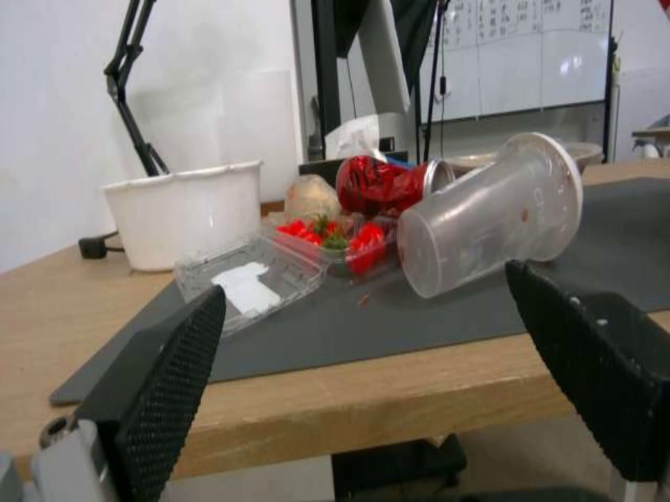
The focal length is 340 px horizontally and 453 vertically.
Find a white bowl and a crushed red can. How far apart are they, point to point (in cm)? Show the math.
White bowl: at (170, 217), depth ≈ 41.0 cm
Crushed red can: at (373, 187), depth ≈ 38.6 cm
Difference in the image plane ≈ 24.4 cm
Depth difference = 41.0 - 38.6 = 2.4 cm
Total distance = √(difference in the image plane² + depth difference²) = √(24.4² + 2.4²) = 24.5 cm
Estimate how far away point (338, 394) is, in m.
0.183
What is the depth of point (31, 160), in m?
0.738
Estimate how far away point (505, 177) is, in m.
0.266
